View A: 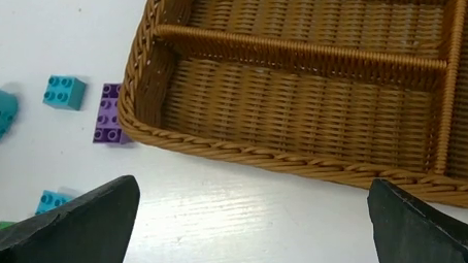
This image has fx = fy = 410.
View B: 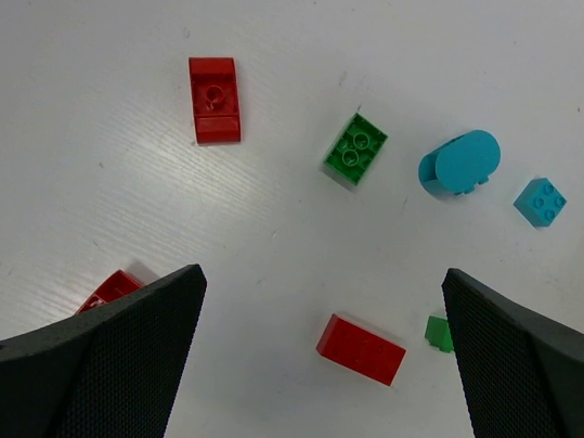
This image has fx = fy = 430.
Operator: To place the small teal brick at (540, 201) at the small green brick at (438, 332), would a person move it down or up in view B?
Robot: down
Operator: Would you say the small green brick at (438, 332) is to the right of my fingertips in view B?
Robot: Yes
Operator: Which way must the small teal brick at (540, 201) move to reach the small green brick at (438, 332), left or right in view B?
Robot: left
